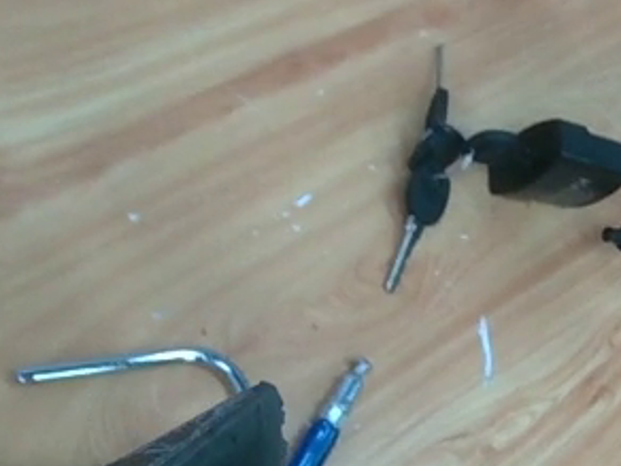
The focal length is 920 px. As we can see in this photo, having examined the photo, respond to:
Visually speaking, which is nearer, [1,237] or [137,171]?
[1,237]

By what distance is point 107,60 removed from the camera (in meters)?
0.403

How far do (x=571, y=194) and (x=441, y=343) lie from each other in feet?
0.323

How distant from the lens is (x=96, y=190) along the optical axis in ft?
1.263

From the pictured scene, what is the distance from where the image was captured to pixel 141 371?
1.206 ft

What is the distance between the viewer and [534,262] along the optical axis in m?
0.445

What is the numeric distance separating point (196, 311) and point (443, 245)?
0.118 m

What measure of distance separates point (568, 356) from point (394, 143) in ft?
0.434

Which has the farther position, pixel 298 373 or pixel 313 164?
pixel 313 164

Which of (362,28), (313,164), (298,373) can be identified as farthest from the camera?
(362,28)

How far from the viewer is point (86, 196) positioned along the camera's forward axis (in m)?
0.383

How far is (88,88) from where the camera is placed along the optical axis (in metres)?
0.398

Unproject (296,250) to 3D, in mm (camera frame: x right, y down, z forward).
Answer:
(-4, 8, 405)

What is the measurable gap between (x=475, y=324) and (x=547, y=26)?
0.181m

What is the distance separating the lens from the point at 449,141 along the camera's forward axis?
0.430 metres

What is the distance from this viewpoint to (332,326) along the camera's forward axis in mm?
399

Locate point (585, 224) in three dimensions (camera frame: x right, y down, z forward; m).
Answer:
(0.142, -0.005, 0.464)

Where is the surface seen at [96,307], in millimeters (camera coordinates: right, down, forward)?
(-76, 28, 370)

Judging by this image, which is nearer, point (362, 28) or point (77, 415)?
point (77, 415)

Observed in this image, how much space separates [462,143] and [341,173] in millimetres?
59

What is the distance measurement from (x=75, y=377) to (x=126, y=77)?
0.123 meters

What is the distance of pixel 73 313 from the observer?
14.44 inches

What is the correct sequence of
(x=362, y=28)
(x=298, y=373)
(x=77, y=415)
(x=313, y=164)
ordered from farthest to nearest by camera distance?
(x=362, y=28), (x=313, y=164), (x=298, y=373), (x=77, y=415)
